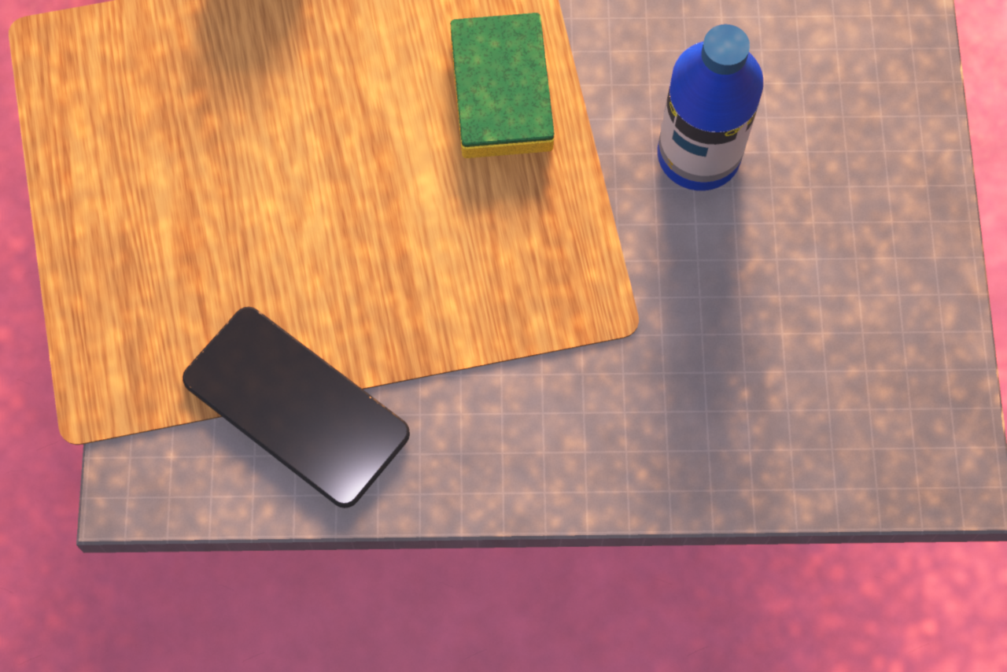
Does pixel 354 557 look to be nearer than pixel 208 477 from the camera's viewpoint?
No

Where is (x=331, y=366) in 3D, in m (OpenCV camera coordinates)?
(-0.118, 0.021, 1.198)

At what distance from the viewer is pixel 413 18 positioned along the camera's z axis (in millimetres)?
1300

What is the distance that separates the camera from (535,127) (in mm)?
1242

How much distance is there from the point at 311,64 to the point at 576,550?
28.60 inches

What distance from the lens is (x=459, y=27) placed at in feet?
4.165

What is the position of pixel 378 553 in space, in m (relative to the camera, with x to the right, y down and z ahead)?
(-0.131, 0.229, 1.829)

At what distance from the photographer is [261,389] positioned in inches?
46.86

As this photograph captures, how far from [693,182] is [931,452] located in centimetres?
25.2

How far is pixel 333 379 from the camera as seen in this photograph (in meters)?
1.193

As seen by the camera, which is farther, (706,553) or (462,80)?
(706,553)

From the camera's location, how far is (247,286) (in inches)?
48.23

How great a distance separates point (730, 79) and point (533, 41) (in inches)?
7.43

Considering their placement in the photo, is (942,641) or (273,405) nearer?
(273,405)

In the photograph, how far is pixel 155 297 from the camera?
1222mm

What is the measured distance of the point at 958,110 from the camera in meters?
1.279

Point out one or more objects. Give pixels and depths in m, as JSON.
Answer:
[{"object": "sponge", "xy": [502, 85], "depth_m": 1.253}, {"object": "bottle", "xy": [710, 110], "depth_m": 1.149}]

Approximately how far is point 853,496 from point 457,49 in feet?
1.396
